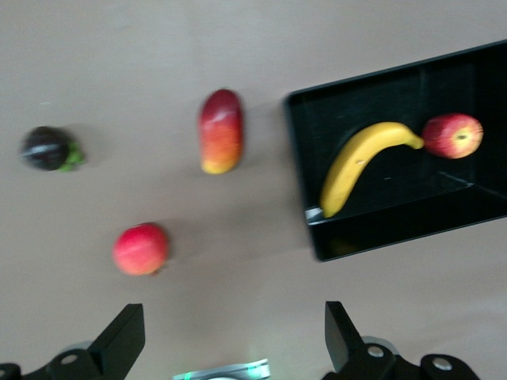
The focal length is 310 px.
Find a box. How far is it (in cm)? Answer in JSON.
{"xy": [410, 194], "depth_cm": 52.9}
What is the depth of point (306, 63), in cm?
45.0
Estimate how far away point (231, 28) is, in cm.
42.7
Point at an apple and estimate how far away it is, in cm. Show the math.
Location: (451, 134)
Edges: (452, 113), (452, 158)
Size in the image = 158 − 113 = 45 px
Actual size ≈ 6.5 cm
Distance = focal length × actual size ÷ size in the image = 310 × 6.5 ÷ 45 = 44.8 cm
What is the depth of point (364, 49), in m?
0.449
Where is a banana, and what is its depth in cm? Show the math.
Location: (379, 136)
Edges: (321, 192), (406, 126)
Size in the image = √((406 − 321)² + (192 − 126)²) = 108 px
Actual size ≈ 16.3 cm
Distance = focal length × actual size ÷ size in the image = 310 × 16.3 ÷ 108 = 46.8 cm
